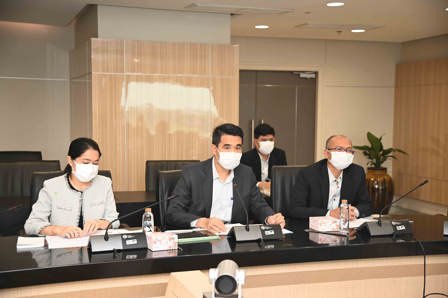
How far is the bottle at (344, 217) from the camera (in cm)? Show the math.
Endpoints: (345, 199), (344, 234)
Actual span ≈ 18.9 cm
Span in pixels = √((345 − 344)² + (234 − 199)²) = 35 px
Focal length ≈ 620 px
Depth = focal length × actual span / span in pixels = 620 × 18.9 / 35 = 334.8 cm
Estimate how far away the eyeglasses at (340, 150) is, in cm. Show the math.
Endpoints: (326, 149), (353, 153)
Actual span ≈ 17.6 cm
Span in pixels = √((353 − 326)² + (153 − 149)²) = 27 px
Depth = focal length × actual span / span in pixels = 620 × 17.6 / 27 = 404.1 cm
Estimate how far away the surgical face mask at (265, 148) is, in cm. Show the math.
Endpoints: (258, 147), (273, 147)
Actual span ≈ 12.6 cm
Span in pixels = 273 − 258 = 15 px
Depth = focal length × actual span / span in pixels = 620 × 12.6 / 15 = 520.8 cm
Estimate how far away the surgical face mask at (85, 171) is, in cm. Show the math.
Endpoints: (72, 169), (97, 174)
Actual span ≈ 14.6 cm
Span in pixels = √((97 − 72)² + (174 − 169)²) = 25 px
Depth = focal length × actual span / span in pixels = 620 × 14.6 / 25 = 362.1 cm
